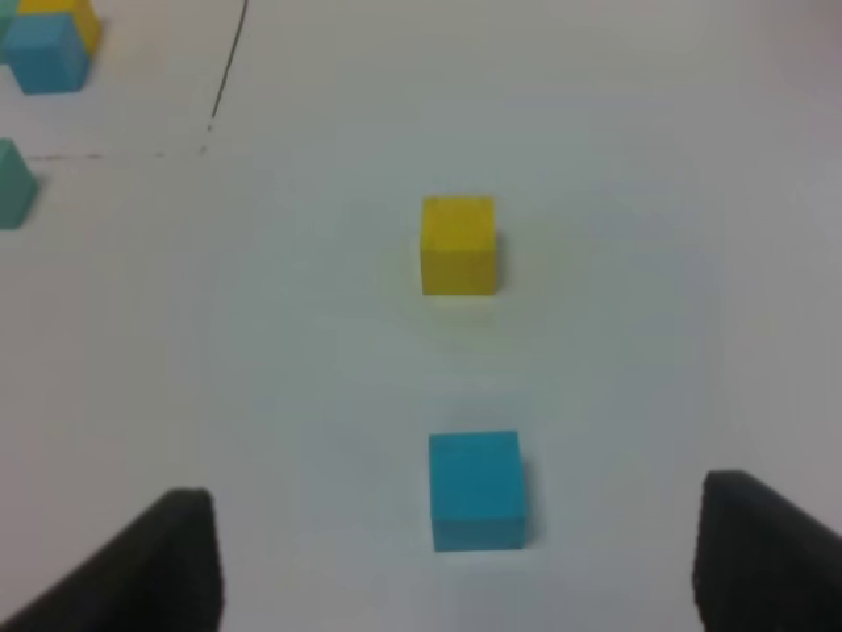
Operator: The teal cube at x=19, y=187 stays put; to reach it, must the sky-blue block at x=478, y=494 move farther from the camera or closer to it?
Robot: farther
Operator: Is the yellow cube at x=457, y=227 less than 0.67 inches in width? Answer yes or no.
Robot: no
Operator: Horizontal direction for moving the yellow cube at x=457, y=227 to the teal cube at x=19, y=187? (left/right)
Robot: left
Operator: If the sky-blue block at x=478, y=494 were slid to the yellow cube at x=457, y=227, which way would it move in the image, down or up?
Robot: up
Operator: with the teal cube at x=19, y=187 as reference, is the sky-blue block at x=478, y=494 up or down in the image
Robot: down
